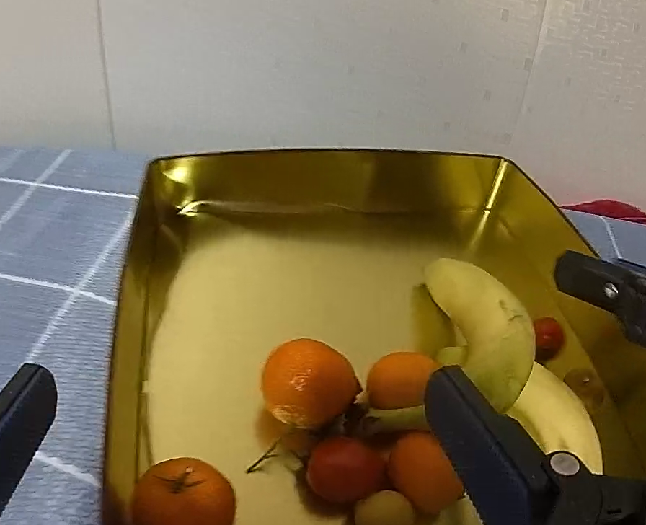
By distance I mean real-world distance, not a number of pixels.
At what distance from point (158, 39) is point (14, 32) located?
160 millimetres

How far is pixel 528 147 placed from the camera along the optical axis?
0.39 meters

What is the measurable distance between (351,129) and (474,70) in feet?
0.41

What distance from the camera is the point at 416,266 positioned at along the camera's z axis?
296 millimetres

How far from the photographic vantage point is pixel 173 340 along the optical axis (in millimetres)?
224

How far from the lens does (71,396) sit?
0.18 meters

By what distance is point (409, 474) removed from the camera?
0.16m

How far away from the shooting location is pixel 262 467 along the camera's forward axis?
18.1 cm

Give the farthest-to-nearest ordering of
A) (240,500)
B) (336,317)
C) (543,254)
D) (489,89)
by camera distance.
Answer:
(489,89) > (543,254) > (336,317) > (240,500)

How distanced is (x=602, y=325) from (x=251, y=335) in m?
0.22

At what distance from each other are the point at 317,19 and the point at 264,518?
0.34m

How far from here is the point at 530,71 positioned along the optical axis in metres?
0.34

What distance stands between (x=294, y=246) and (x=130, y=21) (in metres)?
0.25

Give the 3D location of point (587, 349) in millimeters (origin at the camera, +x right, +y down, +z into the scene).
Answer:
(179, 59, 255)

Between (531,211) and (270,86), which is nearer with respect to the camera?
(531,211)

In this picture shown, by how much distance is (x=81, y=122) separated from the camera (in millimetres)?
387

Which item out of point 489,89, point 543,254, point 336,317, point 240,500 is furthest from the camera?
point 489,89

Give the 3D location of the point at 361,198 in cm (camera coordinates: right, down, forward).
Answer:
(2.9, -4.6, 32.5)

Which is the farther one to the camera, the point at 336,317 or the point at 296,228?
the point at 296,228

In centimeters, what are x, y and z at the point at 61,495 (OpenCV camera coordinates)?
(-10.6, 10.4, 14.7)

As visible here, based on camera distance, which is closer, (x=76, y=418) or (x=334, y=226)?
(x=76, y=418)

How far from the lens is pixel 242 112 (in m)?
0.38

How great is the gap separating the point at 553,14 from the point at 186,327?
0.38 m
